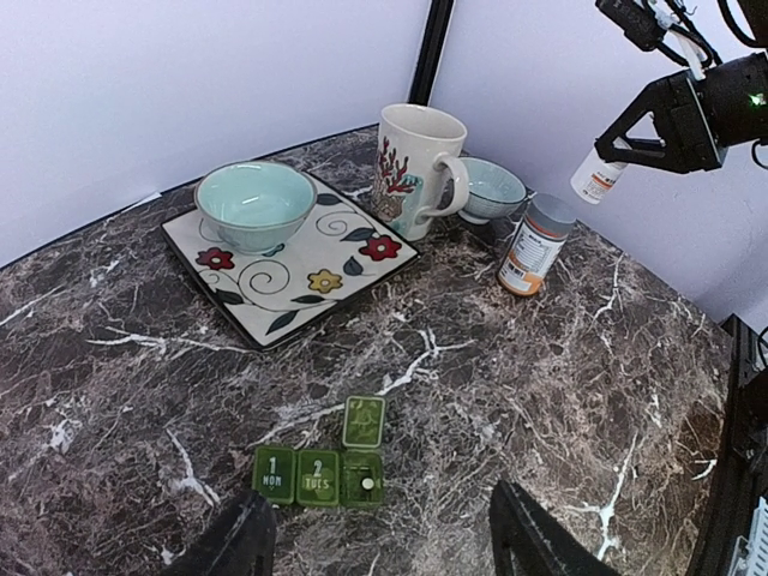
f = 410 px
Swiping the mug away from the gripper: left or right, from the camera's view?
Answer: right
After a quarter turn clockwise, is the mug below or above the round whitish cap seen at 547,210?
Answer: above
